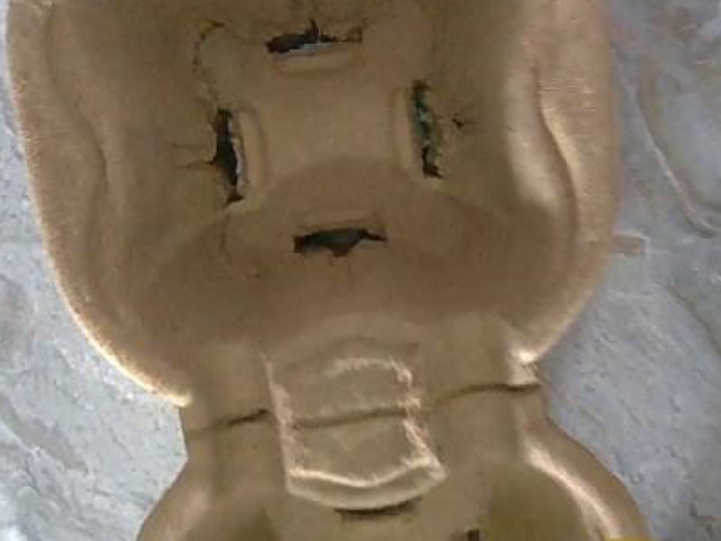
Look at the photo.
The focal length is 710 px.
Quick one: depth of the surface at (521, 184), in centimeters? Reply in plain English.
It's about 14 cm away.

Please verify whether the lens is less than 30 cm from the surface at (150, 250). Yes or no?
Yes

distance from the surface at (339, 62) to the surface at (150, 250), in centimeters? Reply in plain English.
I'd say 6 cm.

